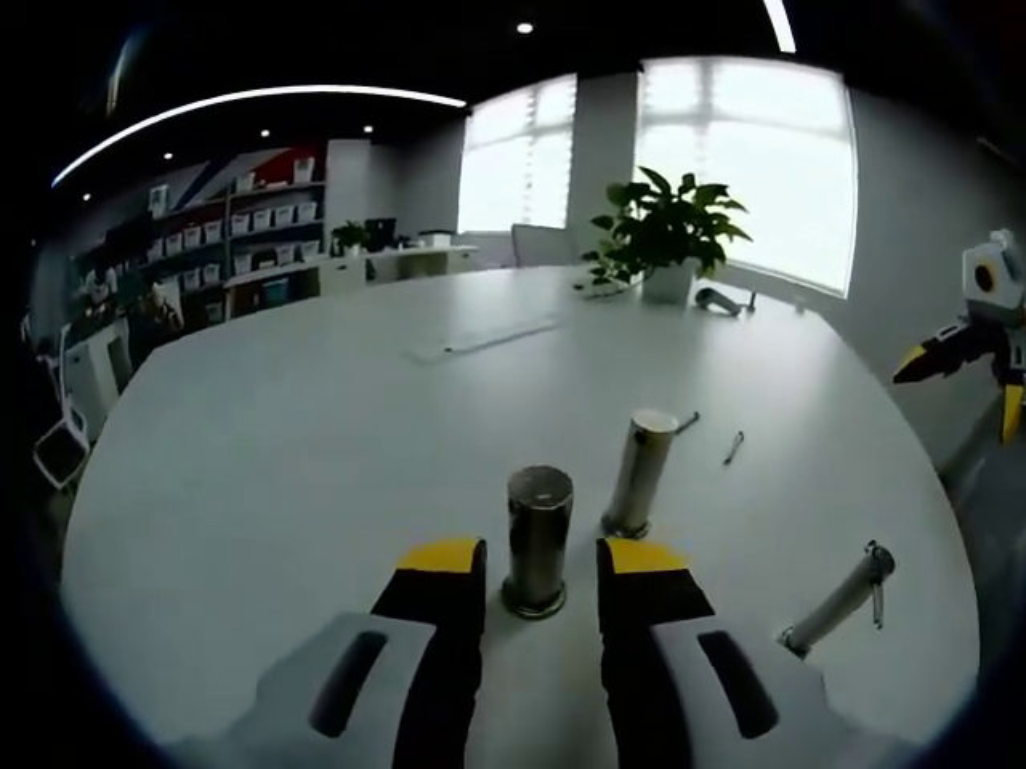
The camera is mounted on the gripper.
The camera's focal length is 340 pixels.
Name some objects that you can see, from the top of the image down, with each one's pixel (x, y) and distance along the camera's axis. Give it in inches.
- white storage box: [303, 169], 118.5 in
- white storage box: [306, 210], 132.4 in
- white storage box: [282, 215], 123.1 in
- green potted plant: [658, 231], 29.0 in
- green potted plant: [348, 239], 98.1 in
- white chair: [533, 245], 62.4 in
- white storage box: [310, 250], 143.1 in
- white storage box: [286, 253], 132.9 in

